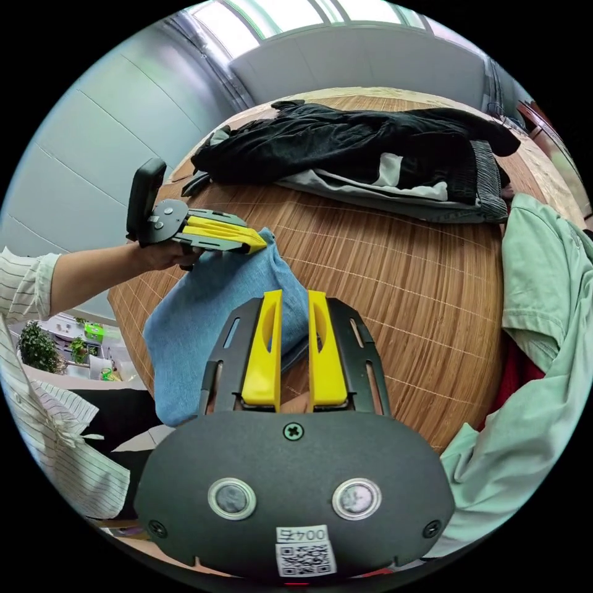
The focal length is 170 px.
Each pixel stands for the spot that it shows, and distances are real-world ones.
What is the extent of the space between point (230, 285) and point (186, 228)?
0.116 meters

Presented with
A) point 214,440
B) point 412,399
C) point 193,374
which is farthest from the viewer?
point 193,374

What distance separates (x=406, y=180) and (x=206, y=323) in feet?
1.414

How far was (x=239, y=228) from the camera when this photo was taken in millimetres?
245

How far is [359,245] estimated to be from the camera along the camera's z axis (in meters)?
0.269

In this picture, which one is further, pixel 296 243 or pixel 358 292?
pixel 296 243

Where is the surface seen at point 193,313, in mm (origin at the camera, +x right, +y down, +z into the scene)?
(-197, 25, 289)

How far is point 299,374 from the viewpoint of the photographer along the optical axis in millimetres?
243

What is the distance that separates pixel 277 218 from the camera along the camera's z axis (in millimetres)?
345

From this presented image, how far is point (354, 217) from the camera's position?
28.7 cm

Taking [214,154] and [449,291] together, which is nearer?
[449,291]

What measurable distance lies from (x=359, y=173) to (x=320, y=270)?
0.670ft

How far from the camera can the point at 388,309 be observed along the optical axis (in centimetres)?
22.8

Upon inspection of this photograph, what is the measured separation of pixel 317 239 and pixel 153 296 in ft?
1.749

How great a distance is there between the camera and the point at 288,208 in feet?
1.126

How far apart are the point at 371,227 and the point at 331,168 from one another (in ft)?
0.490

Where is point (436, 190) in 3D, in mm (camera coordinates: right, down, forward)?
(224, -176, 188)

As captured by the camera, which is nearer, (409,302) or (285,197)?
(409,302)

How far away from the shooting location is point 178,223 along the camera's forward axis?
19.8 centimetres

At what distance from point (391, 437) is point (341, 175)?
372mm

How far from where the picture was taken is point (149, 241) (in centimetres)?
17.6

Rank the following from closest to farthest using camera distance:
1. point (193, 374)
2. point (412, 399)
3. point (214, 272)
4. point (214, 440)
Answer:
point (214, 440) < point (412, 399) < point (193, 374) < point (214, 272)

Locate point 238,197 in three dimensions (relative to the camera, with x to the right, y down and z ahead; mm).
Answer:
(-167, -289, 420)
